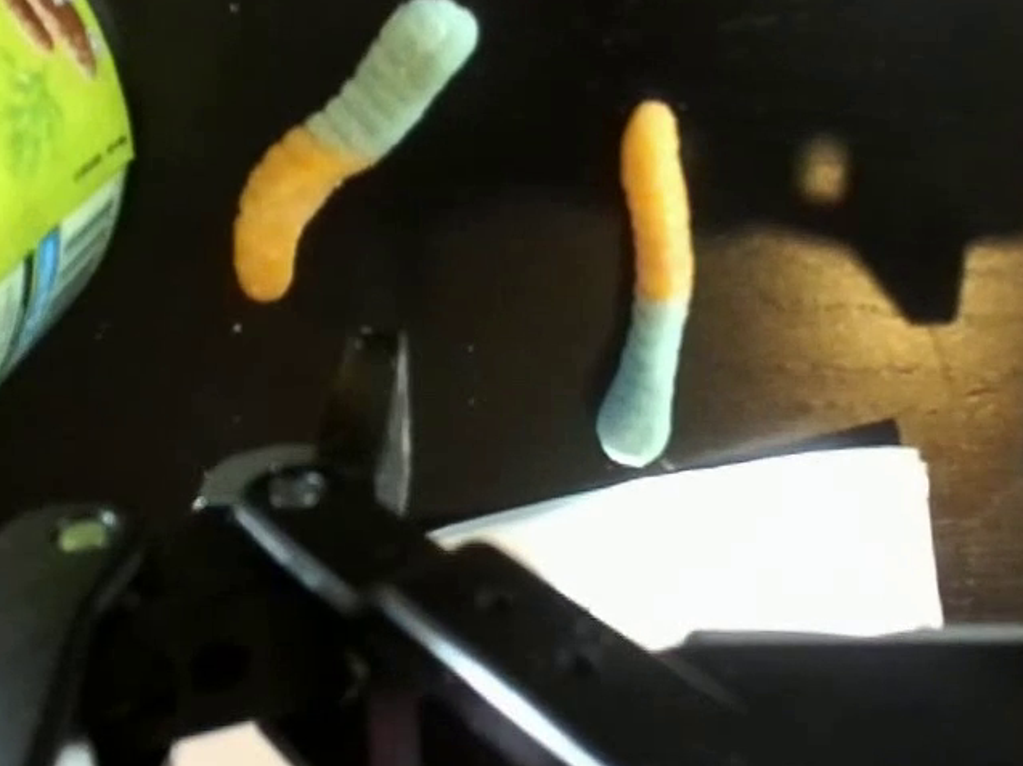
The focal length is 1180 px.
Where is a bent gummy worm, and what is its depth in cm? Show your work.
Location: (346, 138)
Edges: (236, 272), (448, 0)
Size in the image = √((448 - 236)² + (272 - 0)²) = 345 px
Physical size ≈ 5.0 cm
Distance from the camera = focal length · physical size / size in the image = 1180 · 5.0 / 345 = 17.1 cm
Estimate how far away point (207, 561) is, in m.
0.112
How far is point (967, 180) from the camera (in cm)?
17.5
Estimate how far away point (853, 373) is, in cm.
18.5
